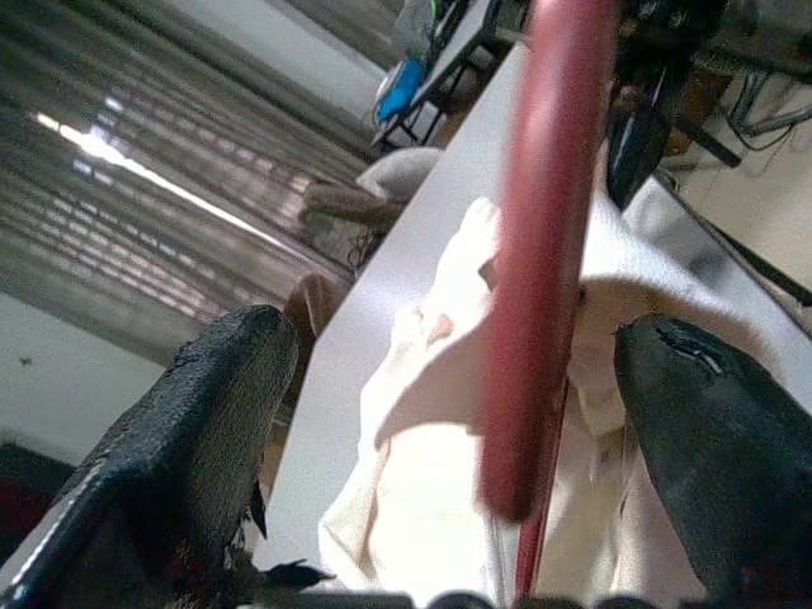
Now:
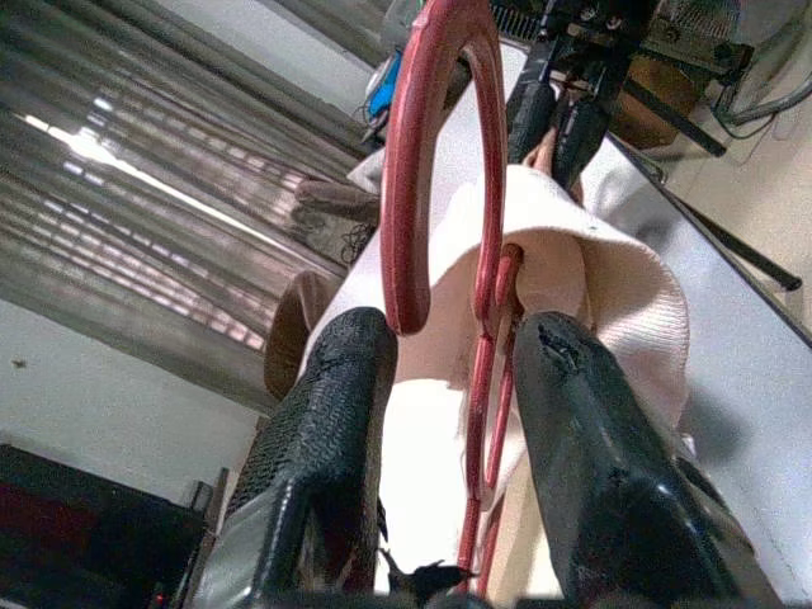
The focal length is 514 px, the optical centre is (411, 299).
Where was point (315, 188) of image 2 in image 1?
[324, 192]
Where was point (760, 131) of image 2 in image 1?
[776, 142]
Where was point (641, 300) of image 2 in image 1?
hidden
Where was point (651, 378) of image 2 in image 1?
hidden
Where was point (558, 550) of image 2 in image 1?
on the gripper
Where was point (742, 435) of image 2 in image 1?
hidden
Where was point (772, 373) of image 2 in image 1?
out of view
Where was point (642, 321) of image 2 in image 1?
hidden
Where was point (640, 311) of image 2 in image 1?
hidden
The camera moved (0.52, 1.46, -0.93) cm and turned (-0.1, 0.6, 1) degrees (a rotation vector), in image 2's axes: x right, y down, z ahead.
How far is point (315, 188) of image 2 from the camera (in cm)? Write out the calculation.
Same point in image 1: (324, 192)
Lens distortion: small
Without the rotation = (324, 192) rotated by (0.1, -0.6, -1) degrees = (317, 192)
Shift in y = 192 - 188 = 4 px, too small to triangulate
Estimated depth ≈ 118.8 cm
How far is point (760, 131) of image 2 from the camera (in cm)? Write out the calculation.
Same point in image 1: (776, 142)
Lens distortion: small
Without the rotation = (776, 142) rotated by (0.1, -0.6, -1) degrees = (765, 136)
Shift in x = 765 - 760 = 5 px, too small to triangulate
Estimated depth ≈ 103.6 cm
